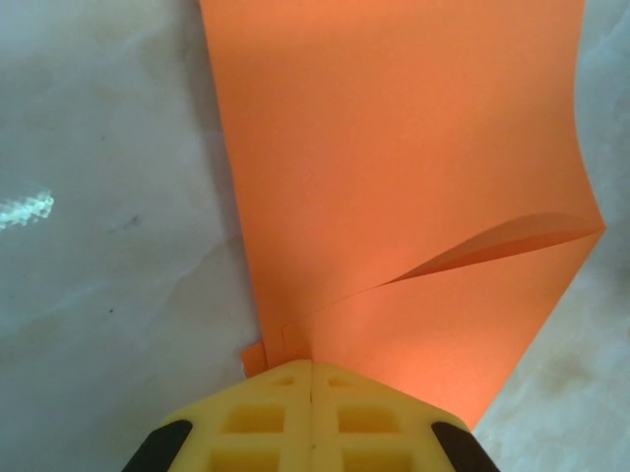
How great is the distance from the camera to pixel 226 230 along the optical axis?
0.258 ft

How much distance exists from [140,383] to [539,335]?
122mm

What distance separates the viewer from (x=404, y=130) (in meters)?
0.091

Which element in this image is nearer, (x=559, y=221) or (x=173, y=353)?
(x=173, y=353)

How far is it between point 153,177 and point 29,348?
38mm

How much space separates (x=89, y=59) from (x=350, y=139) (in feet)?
0.170

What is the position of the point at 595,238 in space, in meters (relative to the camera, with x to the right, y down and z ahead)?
(0.096, 0.000, 0.128)

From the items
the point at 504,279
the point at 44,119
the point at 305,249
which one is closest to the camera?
the point at 44,119

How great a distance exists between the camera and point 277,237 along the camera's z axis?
0.084 m

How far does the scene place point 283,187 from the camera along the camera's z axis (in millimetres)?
82

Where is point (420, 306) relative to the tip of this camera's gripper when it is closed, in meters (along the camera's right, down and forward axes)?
(0.029, -0.016, 0.011)

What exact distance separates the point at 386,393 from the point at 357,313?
26 mm

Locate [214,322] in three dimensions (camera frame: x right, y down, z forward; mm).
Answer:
(-20, 17, 82)

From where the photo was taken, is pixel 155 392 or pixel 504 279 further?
pixel 504 279

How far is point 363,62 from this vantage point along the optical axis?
0.084 metres

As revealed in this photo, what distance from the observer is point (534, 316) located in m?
0.124

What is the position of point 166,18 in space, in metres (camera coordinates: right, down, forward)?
(-0.025, -0.038, 0.067)

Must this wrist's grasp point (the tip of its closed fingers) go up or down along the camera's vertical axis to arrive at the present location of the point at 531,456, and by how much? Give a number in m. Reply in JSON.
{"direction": "down", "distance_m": 0.046}

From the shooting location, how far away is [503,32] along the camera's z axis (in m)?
0.096

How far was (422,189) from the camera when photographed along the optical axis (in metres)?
0.097

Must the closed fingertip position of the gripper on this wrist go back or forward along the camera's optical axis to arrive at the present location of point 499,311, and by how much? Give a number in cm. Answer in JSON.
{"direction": "forward", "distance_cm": 2.4}

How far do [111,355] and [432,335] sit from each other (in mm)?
81

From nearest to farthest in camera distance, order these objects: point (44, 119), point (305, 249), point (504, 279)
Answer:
point (44, 119)
point (305, 249)
point (504, 279)

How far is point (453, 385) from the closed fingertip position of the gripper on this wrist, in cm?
4.9

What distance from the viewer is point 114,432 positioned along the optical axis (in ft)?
0.256

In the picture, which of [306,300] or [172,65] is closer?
[172,65]

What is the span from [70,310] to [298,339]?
1.86 inches
